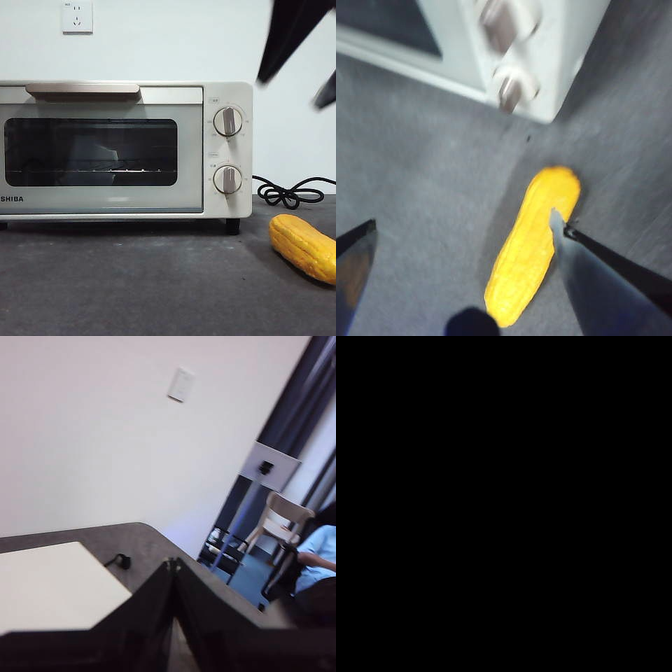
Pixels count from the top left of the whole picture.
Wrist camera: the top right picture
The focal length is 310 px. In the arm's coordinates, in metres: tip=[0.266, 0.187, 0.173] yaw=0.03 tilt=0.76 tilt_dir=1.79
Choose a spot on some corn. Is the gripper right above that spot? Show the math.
Corn: at (532, 245)
Where the gripper would land: (495, 260)
Gap right in the picture: about 0.031 m
Gap up in the picture: about 0.008 m
Picture right, in the arm's axes = (cos(yaw), sin(yaw)) = (cos(0.03), sin(0.03)) = (1.000, 0.030)
Picture up, in the arm's axes = (-sin(yaw), cos(yaw)) = (-0.030, 1.000)
Move = gap right * picture right + gap up * picture up = 0.031 * (1.000, 0.030) + 0.008 * (-0.030, 1.000) = (0.031, 0.009) m
Goal = tip + move = (0.266, 0.187) + (0.031, 0.009) = (0.297, 0.196) m
Length of the move = sqrt(0.031^2 + 0.009^2) = 0.032 m
Lined up (within 0.02 m)? 0.032 >= 0.02, so no
